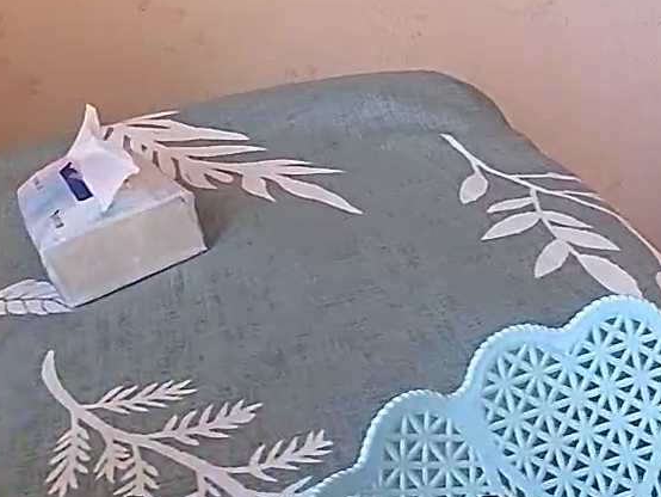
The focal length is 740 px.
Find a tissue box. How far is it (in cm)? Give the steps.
Position in the image: (91, 252)
Endpoints: (40, 255), (195, 210)
Size in the image = sqrt((195 - 40)**2 + (255 - 210)**2) = 161 px
Real size ~ 9.3 cm
Depth = focal length * real size / size in the image = 740 * 9.3 / 161 = 42.7 cm
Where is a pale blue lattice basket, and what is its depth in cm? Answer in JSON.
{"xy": [642, 446], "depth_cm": 22.4}
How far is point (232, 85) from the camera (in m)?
1.16
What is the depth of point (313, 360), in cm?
33.6
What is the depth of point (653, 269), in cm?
32.5
